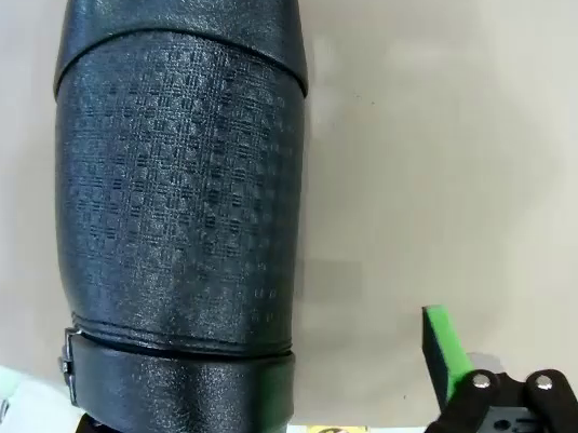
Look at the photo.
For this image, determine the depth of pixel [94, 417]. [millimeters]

94 mm

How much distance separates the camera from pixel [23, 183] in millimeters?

155 mm

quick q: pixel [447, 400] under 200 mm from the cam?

yes

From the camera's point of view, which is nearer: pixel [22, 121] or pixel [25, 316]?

pixel [22, 121]

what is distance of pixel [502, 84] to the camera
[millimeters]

123 mm

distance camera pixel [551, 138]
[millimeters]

129 mm

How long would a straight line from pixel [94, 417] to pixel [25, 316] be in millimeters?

141 mm

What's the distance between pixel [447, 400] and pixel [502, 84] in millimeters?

109 mm

